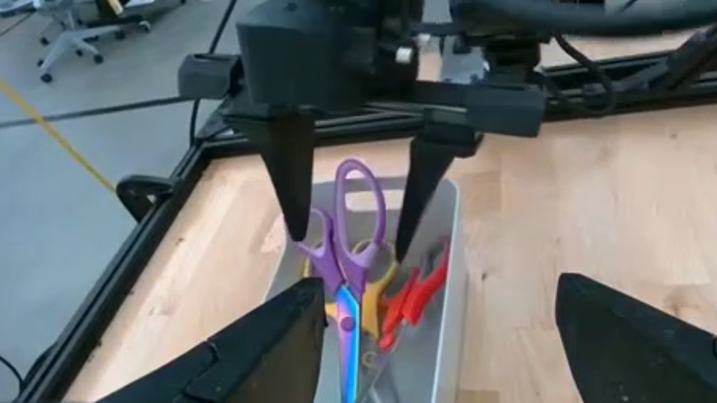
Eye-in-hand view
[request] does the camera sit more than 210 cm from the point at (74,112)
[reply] Yep.
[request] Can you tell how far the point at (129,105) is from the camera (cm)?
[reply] 304.3 cm.
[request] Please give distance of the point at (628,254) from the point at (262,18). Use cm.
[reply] 30.6 cm.
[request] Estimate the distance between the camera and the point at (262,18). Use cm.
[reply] 18.9 cm.
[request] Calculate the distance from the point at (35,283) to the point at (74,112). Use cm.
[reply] 152.0 cm.
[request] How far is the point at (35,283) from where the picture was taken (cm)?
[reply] 204.8 cm.
